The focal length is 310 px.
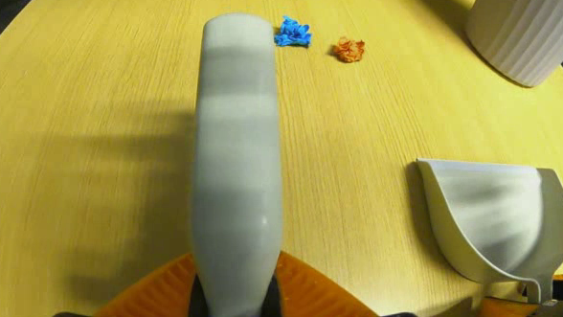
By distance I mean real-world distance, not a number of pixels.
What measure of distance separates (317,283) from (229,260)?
1.58 inches

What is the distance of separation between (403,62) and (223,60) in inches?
12.62

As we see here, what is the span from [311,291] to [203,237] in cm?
5.1

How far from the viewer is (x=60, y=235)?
0.207m

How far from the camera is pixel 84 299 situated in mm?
186

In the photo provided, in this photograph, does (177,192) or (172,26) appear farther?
(172,26)

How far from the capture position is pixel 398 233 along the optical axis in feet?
0.841

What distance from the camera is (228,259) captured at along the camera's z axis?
0.109 metres

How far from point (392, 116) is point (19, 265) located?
408 millimetres

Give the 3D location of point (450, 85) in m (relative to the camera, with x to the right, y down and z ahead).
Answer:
(0.231, -0.098, 0.357)

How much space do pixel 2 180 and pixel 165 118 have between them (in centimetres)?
19.4

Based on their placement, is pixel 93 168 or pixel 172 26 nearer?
pixel 93 168

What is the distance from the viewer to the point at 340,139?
29.7cm

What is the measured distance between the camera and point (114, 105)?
0.913 feet

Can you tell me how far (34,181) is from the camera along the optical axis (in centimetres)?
22.3

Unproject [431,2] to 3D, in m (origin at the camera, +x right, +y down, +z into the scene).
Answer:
(0.305, -0.317, 0.466)

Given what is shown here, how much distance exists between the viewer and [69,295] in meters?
0.184

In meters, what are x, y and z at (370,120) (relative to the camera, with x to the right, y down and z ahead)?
(0.095, -0.043, 0.314)

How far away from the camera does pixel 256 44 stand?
0.430 ft

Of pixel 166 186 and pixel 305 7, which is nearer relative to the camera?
pixel 166 186

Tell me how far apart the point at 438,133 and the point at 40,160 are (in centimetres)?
42.2
